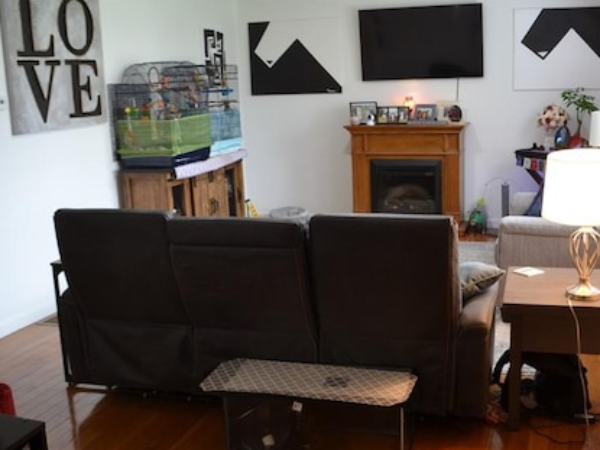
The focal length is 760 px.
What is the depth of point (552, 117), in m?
6.77
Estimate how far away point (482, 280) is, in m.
3.41
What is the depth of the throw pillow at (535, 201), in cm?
534.4
